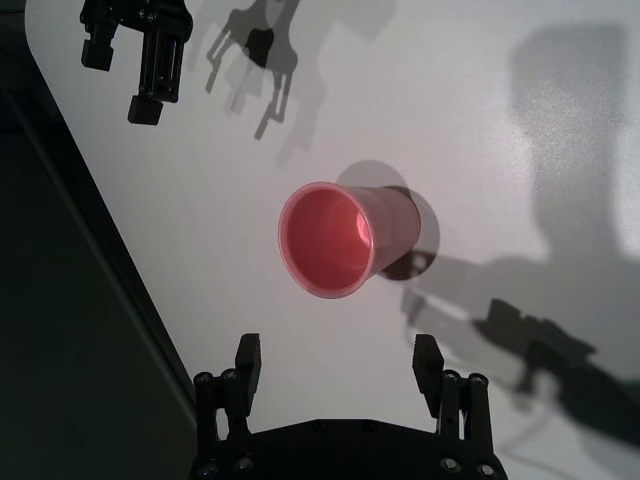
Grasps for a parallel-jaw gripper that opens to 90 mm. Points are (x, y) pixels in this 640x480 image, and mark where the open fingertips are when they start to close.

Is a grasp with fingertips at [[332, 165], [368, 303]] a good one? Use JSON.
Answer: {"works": true}

